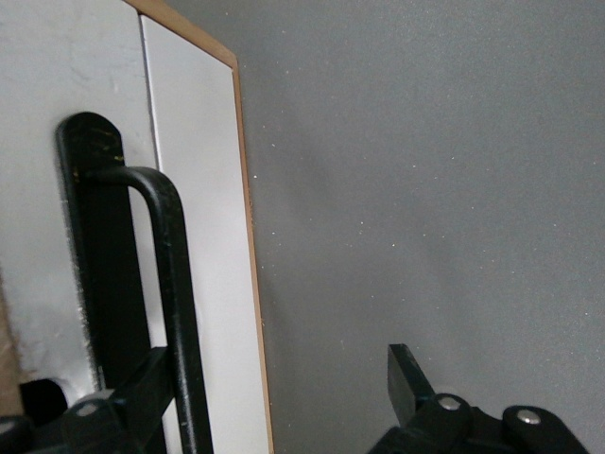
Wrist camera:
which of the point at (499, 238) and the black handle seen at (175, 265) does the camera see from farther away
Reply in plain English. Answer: That would be the point at (499, 238).
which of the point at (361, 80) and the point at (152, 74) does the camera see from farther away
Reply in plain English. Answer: That would be the point at (361, 80).
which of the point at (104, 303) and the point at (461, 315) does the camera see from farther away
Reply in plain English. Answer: That would be the point at (461, 315).
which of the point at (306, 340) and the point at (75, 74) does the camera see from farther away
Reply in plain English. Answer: That would be the point at (306, 340).
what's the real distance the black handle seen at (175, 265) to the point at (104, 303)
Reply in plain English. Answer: ~1.4 inches
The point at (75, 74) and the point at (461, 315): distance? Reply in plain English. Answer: My estimate is 10.8 inches.
